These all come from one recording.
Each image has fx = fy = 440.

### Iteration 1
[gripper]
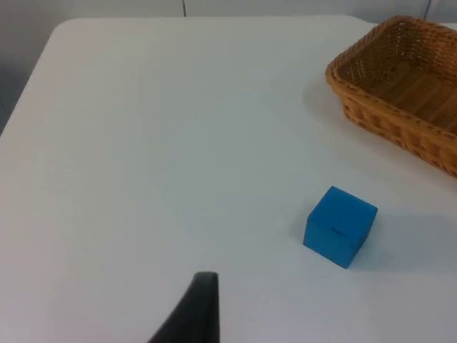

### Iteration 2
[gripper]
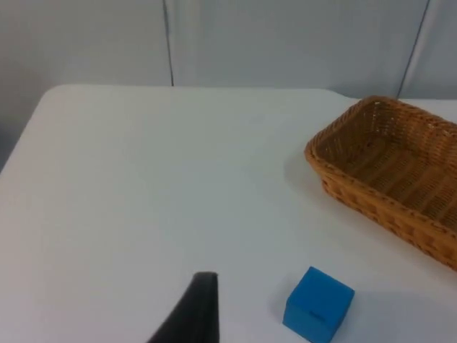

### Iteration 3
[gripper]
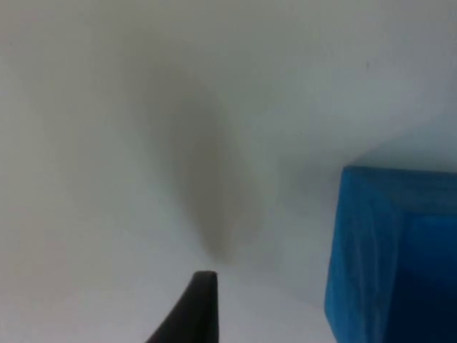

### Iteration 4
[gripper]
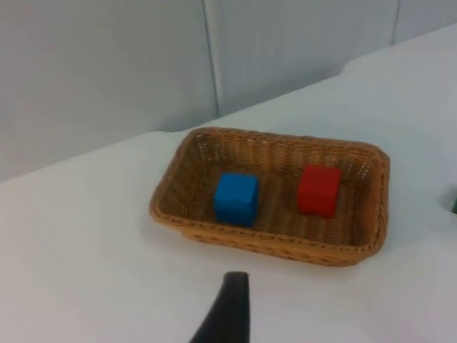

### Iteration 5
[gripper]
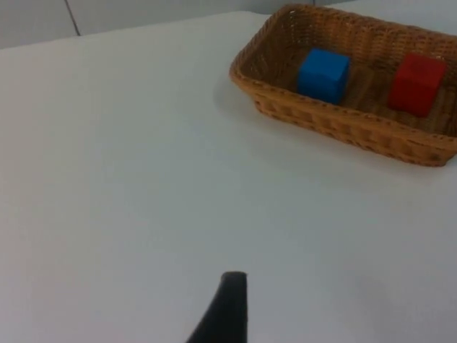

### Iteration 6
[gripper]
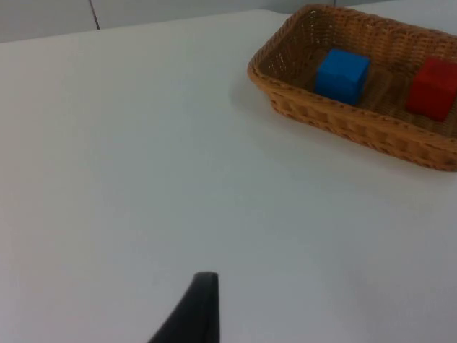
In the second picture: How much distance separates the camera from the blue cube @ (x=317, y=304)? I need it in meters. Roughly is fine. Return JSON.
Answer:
{"estimate_m": 0.42}
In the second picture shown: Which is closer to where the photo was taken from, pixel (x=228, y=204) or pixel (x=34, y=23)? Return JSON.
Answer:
{"estimate": "pixel (x=228, y=204)"}
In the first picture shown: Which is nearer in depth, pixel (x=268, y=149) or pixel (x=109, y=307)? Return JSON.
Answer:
{"estimate": "pixel (x=109, y=307)"}
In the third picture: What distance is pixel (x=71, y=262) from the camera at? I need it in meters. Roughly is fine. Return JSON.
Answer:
{"estimate_m": 0.14}
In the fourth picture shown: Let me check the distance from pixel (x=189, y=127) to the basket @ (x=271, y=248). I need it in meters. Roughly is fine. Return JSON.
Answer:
{"estimate_m": 0.34}
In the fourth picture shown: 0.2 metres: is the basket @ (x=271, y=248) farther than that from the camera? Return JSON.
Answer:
{"estimate": true}
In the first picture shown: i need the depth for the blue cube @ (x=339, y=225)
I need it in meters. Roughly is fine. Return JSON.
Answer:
{"estimate_m": 0.41}
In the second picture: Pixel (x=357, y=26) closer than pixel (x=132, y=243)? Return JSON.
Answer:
{"estimate": false}
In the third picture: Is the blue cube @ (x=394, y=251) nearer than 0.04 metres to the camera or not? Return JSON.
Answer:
{"estimate": false}
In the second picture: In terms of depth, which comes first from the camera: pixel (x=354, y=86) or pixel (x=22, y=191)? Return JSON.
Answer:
{"estimate": "pixel (x=22, y=191)"}
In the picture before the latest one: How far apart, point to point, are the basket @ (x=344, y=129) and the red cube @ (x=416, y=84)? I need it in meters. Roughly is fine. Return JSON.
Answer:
{"estimate_m": 0.10}
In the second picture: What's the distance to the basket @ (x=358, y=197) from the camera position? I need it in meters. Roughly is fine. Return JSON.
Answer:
{"estimate_m": 0.54}
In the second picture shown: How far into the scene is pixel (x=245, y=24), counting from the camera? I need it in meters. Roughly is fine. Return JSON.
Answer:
{"estimate_m": 0.70}
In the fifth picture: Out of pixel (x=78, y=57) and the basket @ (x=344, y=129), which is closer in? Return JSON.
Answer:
{"estimate": "basket @ (x=344, y=129)"}
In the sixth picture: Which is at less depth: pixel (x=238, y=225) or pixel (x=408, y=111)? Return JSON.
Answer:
{"estimate": "pixel (x=238, y=225)"}
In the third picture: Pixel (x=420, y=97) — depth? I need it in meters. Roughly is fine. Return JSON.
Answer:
{"estimate_m": 0.13}
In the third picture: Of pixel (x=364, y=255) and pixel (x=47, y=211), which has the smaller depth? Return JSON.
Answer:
{"estimate": "pixel (x=364, y=255)"}
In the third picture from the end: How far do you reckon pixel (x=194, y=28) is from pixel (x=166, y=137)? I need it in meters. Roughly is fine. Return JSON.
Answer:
{"estimate_m": 0.19}
